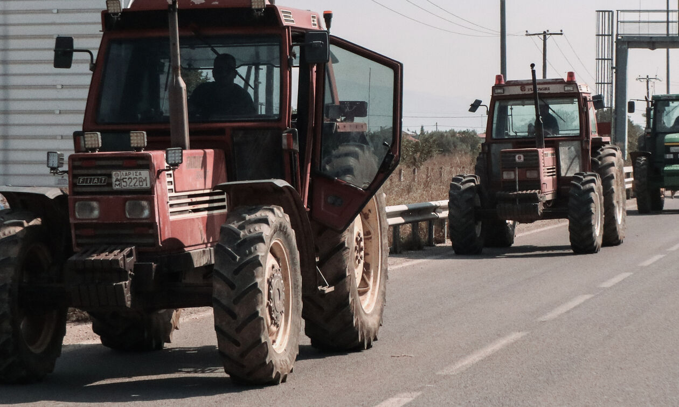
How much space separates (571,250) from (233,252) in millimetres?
10714

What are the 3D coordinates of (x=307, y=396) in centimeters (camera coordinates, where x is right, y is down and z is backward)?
(-20, 122, -641)

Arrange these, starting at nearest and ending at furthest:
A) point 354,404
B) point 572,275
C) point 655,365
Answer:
point 354,404
point 655,365
point 572,275

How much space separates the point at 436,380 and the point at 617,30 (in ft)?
127

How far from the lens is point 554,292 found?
1130 cm

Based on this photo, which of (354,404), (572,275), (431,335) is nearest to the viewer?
(354,404)

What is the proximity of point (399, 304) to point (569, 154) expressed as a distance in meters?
7.37

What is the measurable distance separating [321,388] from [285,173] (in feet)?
5.45

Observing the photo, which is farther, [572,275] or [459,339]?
[572,275]

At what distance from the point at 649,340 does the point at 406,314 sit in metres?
2.51

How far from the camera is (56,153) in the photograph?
6758mm

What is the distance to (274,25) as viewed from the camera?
7.51m

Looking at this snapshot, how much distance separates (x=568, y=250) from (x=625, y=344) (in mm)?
8099

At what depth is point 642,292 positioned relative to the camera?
437 inches

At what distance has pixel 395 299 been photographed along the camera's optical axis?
433 inches

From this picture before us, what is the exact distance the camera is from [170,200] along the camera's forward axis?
21.5ft

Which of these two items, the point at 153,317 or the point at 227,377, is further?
the point at 153,317

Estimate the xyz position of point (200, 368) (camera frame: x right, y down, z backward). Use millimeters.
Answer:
(-1022, 1209, -7426)

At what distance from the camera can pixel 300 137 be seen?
25.5ft

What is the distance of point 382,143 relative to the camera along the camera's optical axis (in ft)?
27.6

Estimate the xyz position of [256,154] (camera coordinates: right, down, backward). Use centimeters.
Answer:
(-61, -35, -738)

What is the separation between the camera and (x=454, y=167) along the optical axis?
3450cm

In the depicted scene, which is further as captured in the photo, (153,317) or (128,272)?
(153,317)
